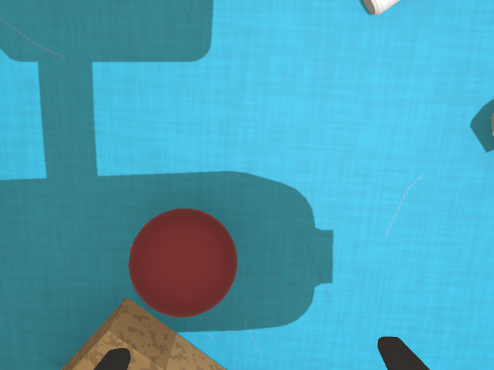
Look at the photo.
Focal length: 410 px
### I need to point straight at the ball. How much left/right, how much up/down? Give it in inches. Just the number. Count left and up as positive.
0.9, 0.8

### gripper has to go right for the spot at x=352, y=113? (yes/no)
yes

### From the gripper's perspective, how far above or below its aim is the spot at x=352, y=113? Give it in inches. Just the number. Use signs: + is up.
2.6

### Is the spot at x=491, y=330 left or right of the gripper, and by how much? Give it in inches. Just the number. Count left as positive.
-4.2

